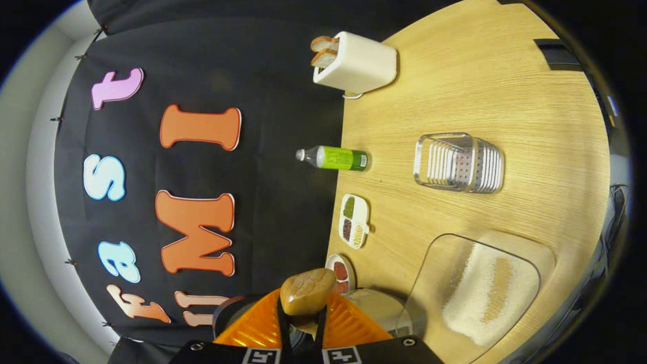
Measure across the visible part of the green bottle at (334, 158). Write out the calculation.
Real size ≈ 19.9 cm
Edge pixels: (295, 154), (368, 162)
Apparent size = √((368 − 295)² + (162 − 154)²) = 73 px
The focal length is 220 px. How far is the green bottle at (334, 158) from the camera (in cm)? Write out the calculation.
Distance = focal length × real size / apparent size = 220 × 19.9 / 73 = 60.0 cm
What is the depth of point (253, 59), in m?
0.695
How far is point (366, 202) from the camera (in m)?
0.596
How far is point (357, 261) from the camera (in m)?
0.639
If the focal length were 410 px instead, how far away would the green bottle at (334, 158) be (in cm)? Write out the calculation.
Distance = focal length × real size / apparent size = 410 × 19.9 / 73 = 111.8 cm
